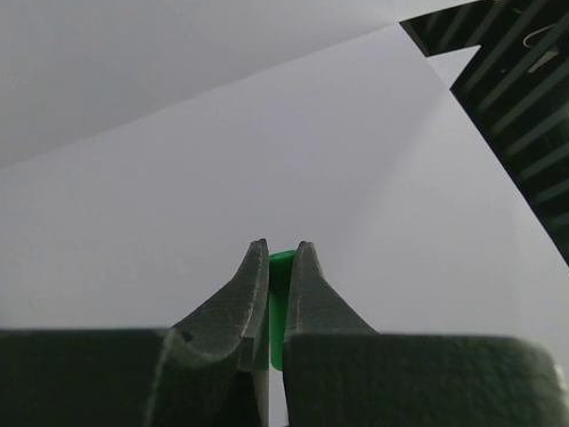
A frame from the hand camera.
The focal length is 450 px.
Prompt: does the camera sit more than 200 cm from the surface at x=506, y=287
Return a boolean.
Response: False

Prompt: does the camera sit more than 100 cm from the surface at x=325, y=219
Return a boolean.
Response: False

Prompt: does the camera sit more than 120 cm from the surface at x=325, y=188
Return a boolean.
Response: False

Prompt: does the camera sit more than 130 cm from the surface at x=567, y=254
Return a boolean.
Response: True

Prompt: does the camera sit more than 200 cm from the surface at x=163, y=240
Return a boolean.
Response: False

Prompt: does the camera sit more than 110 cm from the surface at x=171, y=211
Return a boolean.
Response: False

